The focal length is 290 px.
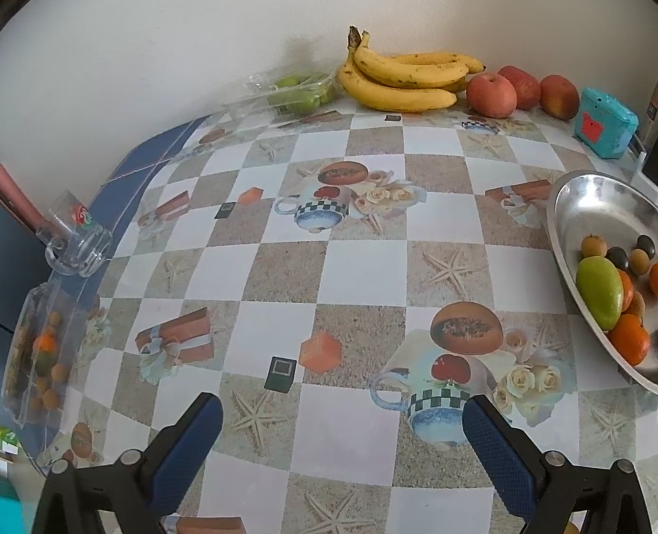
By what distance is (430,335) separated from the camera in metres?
0.187

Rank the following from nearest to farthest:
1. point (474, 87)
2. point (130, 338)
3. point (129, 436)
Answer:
point (129, 436), point (130, 338), point (474, 87)

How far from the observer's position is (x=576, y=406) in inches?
5.11

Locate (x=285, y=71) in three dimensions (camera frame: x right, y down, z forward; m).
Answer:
(-0.083, -0.366, 0.453)

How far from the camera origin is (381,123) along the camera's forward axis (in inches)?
13.61

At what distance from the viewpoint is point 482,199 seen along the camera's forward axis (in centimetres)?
24.6

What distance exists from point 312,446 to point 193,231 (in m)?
0.257

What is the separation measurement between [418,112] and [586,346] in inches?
13.77

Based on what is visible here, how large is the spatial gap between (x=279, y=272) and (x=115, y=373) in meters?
0.203

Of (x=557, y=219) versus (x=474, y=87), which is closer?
(x=557, y=219)

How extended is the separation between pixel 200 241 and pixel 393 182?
209mm

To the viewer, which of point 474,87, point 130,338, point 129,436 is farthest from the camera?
point 474,87

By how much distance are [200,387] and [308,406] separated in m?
0.092

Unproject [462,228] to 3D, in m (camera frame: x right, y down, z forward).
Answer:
(0.113, -0.036, 0.232)

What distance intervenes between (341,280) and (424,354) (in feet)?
0.278

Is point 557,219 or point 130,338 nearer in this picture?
point 557,219

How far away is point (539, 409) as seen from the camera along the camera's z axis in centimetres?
13.8

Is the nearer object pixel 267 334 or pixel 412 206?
pixel 267 334

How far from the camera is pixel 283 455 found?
6.29 inches

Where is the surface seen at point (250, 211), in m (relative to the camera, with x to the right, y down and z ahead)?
(-0.083, -0.060, 0.301)

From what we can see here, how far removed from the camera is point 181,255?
29.0 centimetres

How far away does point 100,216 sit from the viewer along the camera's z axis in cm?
42.9

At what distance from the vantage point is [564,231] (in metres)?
0.205
